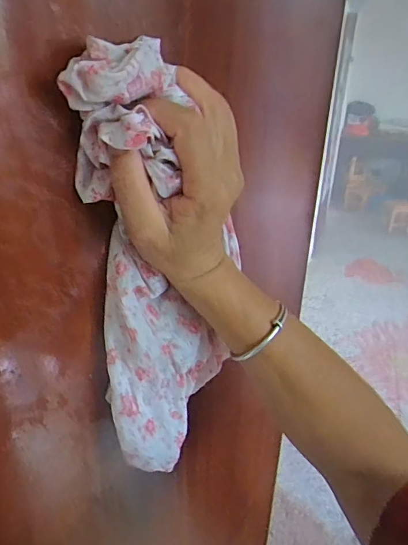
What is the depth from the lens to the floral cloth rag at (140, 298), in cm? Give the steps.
Edges: (101, 38), (170, 472)
True size parallel to the image plane ≈ 32.2 cm
Size in the image = sqrt((170 - 101)^2 + (472 - 38)^2) = 439 px
Focal length ≈ 430 px
Depth = focal length * true size / size in the image = 430 * 32.2 / 439 = 31.5 cm
